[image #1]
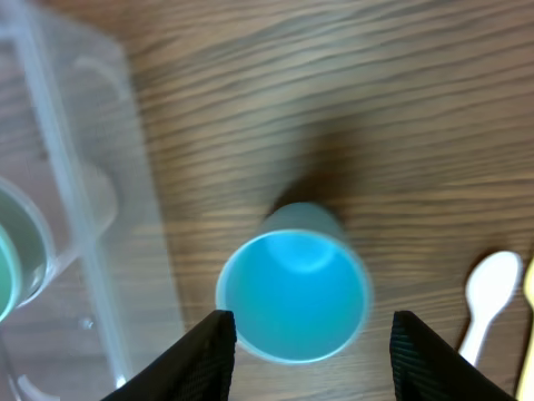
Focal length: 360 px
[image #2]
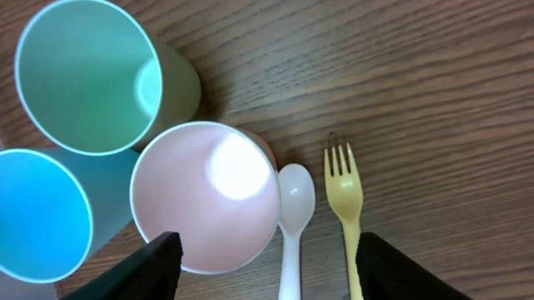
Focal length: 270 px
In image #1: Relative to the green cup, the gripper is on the right.
